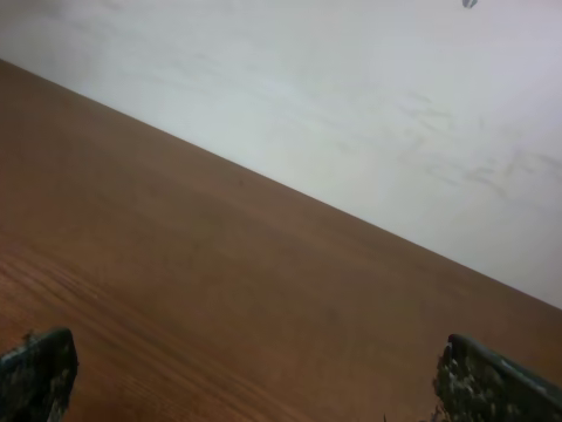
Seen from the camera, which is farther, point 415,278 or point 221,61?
point 221,61

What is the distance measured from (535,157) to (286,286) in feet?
1.282

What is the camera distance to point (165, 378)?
0.894 feet

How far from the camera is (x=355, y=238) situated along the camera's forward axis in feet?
1.865

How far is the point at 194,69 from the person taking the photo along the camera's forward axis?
627 mm

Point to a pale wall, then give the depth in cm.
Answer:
[361,106], 57.2 cm

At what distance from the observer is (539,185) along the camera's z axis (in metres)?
0.539

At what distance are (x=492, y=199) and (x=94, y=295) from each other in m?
0.536

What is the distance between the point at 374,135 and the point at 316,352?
0.355m

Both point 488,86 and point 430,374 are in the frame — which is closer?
point 430,374

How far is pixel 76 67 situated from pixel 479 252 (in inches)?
30.41

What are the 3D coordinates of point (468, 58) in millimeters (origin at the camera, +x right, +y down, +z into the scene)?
(247, -201, 508)

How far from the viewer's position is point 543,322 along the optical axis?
0.537 metres

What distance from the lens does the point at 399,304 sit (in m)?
0.457

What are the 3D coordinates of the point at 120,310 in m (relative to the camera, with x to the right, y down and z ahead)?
(-0.134, 0.082, 0.310)

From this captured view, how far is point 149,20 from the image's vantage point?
24.36 inches

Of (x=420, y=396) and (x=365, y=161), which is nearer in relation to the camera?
(x=420, y=396)

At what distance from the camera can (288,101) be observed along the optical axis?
23.66 inches
